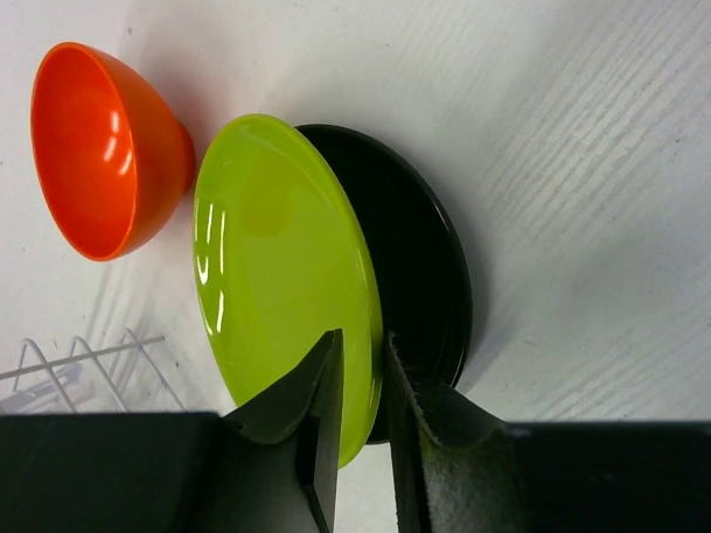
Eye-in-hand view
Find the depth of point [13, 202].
46 cm
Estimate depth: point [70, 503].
3 cm
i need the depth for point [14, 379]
56 cm
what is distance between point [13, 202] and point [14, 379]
24 cm
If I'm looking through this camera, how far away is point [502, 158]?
17 cm
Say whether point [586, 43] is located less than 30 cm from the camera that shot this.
yep
